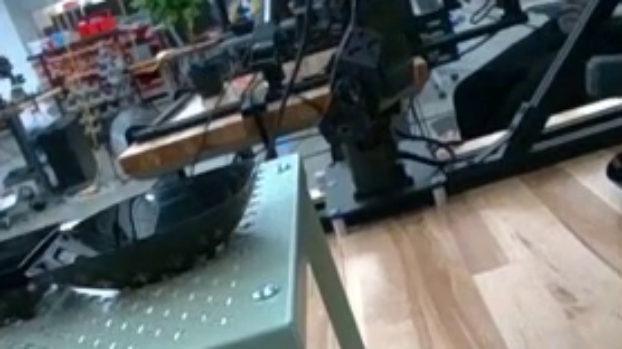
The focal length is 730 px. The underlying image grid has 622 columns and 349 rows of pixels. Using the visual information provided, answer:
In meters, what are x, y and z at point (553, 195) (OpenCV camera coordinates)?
(0.246, 0.021, 0.719)

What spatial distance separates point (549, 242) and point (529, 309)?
12.1cm

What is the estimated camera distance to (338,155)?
0.797 meters

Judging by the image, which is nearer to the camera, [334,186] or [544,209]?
[544,209]

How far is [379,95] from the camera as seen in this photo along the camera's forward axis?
2.376 feet

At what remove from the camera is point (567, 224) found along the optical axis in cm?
63.7

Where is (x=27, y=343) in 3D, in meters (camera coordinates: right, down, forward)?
(-0.113, 0.068, 0.293)

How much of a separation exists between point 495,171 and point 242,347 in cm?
65.1

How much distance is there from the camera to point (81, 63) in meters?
4.250

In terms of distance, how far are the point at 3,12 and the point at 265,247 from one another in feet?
15.241

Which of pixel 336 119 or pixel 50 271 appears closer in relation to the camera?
pixel 50 271

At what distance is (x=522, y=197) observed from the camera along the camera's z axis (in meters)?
0.741

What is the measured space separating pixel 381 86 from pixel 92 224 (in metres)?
0.420

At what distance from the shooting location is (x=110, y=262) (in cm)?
30.7

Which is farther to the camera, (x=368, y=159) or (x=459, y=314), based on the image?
(x=368, y=159)

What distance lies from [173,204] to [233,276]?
0.273ft

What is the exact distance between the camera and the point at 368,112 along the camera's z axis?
73.6 centimetres

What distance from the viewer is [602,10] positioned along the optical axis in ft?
2.381

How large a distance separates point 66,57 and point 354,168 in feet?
12.416

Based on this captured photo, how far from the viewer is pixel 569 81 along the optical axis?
841mm

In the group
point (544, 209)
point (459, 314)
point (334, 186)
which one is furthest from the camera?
point (334, 186)

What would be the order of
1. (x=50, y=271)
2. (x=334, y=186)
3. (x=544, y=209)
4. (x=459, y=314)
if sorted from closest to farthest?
1. (x=50, y=271)
2. (x=459, y=314)
3. (x=544, y=209)
4. (x=334, y=186)

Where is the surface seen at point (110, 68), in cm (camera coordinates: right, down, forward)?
(-109.2, -56.9, 421.4)
